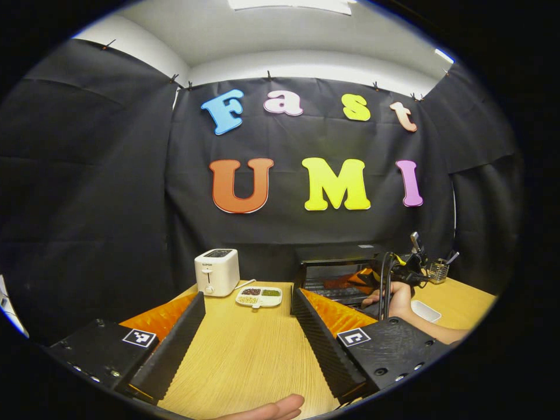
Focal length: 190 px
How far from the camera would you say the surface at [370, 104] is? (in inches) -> about 36.7 inches
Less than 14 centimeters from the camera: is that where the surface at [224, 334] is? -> no
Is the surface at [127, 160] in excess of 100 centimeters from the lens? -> no
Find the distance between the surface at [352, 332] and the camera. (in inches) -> about 2.7 inches
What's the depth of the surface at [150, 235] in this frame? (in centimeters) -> about 66.6 centimeters
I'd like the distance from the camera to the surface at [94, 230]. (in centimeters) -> about 42.4 centimeters
